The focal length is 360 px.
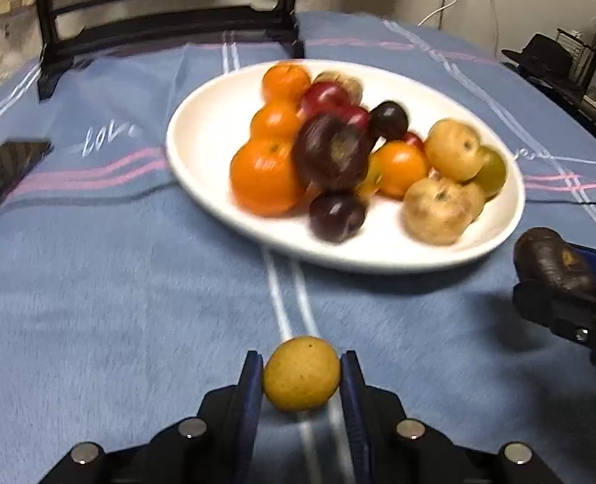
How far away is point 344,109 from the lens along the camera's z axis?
0.787 ft

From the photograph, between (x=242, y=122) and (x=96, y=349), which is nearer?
(x=96, y=349)

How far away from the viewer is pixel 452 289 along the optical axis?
7.46 inches

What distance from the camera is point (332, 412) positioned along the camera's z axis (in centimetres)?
13.9

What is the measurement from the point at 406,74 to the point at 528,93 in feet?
0.763

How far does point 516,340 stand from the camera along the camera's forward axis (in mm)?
168

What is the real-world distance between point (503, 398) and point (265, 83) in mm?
288

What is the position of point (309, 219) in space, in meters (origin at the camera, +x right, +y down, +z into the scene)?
(0.006, -0.012, 0.192)

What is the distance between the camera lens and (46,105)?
32.1cm

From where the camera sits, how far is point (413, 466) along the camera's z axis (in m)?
0.063

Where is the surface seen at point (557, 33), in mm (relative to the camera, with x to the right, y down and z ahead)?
(1106, -933, 1051)

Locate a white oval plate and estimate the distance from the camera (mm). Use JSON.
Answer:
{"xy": [206, 132], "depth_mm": 252}

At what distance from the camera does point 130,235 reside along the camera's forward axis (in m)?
0.195

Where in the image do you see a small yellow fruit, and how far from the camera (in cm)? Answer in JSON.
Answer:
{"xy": [301, 372], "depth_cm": 10.8}

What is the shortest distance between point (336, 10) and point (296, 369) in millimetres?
1200

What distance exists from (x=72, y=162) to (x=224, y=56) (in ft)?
0.867

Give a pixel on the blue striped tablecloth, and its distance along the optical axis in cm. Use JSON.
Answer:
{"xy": [65, 320], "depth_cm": 15.3}

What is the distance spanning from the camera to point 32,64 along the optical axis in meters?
0.408

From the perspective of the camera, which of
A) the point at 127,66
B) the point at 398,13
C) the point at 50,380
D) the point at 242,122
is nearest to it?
the point at 50,380

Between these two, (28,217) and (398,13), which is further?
(398,13)
